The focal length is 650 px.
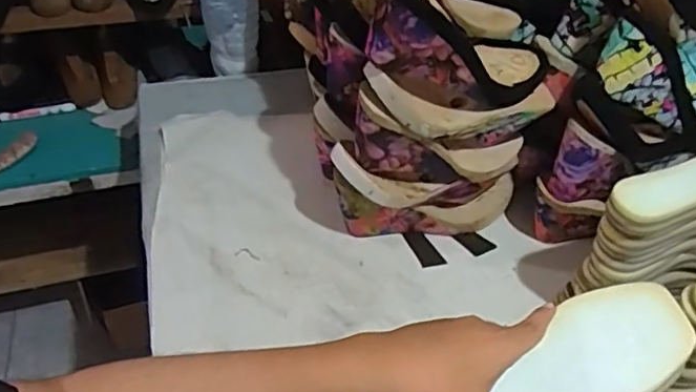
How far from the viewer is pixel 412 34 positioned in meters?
0.560

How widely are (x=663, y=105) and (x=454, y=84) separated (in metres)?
0.241

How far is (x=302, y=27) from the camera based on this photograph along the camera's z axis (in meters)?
0.865

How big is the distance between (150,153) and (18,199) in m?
0.308

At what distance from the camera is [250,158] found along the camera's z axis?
86.7 centimetres

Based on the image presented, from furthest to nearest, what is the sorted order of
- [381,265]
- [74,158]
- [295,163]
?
[74,158] > [295,163] > [381,265]

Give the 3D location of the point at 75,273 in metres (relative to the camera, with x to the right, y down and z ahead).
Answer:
(-0.577, 0.164, 1.404)

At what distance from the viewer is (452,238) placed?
79.8 cm

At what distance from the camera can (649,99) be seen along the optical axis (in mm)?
670

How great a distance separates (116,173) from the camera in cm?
107.4

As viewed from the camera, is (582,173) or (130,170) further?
(130,170)

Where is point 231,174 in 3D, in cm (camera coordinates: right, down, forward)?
(-14.9, -2.7, 84.1)

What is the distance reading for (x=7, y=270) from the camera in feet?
4.484

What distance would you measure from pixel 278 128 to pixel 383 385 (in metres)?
0.596

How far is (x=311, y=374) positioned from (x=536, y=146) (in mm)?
509

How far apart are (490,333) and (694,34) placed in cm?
41.2

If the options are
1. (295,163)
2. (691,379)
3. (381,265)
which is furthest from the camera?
(295,163)

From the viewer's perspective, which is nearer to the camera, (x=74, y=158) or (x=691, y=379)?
(x=691, y=379)

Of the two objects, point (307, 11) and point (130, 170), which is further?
point (130, 170)

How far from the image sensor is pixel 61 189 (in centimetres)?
105.1

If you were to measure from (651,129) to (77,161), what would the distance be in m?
0.848

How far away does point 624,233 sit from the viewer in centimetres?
59.0

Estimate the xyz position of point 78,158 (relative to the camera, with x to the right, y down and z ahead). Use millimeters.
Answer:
(-432, -61, 1060)
